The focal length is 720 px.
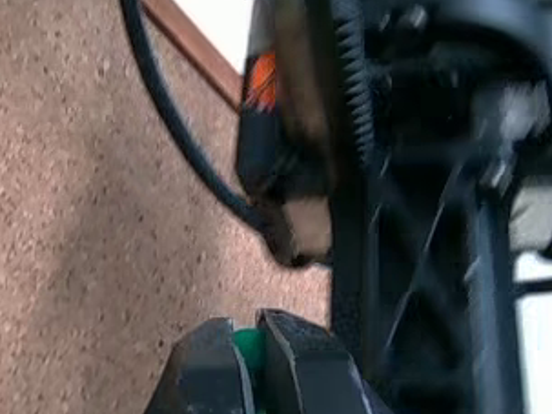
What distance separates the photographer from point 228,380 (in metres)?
0.07

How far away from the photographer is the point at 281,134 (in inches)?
6.01

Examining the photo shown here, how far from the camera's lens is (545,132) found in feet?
0.44

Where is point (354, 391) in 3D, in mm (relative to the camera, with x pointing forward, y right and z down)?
(76, 8, 19)

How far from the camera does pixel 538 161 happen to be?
0.14 m

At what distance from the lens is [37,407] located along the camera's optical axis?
0.520ft

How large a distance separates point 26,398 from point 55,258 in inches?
1.51

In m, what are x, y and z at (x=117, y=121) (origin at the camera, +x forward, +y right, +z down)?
(0.220, -0.049, -0.026)

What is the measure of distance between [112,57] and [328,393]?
178 millimetres

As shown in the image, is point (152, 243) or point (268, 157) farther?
point (152, 243)

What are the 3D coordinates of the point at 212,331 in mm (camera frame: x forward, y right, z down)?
(89, -8, 16)

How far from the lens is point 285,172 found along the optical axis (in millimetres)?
157

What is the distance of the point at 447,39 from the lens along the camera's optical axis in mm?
133

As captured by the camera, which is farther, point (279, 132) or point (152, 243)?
point (152, 243)

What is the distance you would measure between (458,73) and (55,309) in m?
0.11

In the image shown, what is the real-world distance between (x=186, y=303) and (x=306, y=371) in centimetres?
14.2

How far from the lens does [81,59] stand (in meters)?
0.22

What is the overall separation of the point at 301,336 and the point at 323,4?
52mm

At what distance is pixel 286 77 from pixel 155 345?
0.337 ft

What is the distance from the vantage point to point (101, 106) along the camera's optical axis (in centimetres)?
21.6
